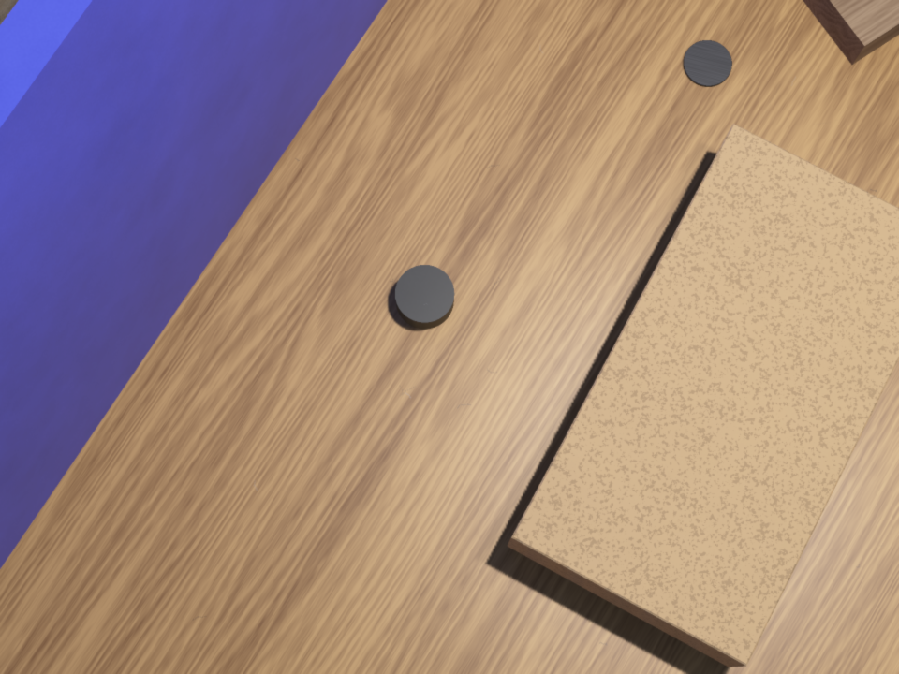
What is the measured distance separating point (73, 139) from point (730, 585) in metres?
0.366

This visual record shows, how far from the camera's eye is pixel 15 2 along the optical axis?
1741 millimetres

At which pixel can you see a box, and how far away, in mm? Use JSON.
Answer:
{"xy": [727, 402], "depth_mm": 777}

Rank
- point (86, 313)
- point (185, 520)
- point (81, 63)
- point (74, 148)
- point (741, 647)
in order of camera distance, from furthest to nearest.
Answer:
1. point (185, 520)
2. point (741, 647)
3. point (86, 313)
4. point (74, 148)
5. point (81, 63)

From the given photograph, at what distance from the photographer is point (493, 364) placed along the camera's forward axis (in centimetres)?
82.7

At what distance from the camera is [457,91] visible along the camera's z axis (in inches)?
33.75

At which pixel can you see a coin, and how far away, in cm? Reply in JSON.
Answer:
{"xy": [707, 63], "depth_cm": 86.0}

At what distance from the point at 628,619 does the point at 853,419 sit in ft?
0.474

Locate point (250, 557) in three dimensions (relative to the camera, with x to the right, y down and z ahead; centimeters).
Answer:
(-9.7, 10.8, 80.5)

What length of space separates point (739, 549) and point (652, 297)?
0.125 meters

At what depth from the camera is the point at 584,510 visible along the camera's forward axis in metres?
0.765

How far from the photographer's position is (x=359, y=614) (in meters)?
0.800

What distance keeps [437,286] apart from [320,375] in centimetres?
7.4

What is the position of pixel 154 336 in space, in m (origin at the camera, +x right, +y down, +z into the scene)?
(-0.147, 0.000, 0.822)

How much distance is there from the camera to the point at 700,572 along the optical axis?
760mm

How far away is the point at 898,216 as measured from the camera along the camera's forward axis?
2.614ft

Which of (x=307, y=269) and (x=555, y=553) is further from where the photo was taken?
(x=307, y=269)

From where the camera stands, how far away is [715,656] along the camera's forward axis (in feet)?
2.565

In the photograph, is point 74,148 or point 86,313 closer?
point 74,148
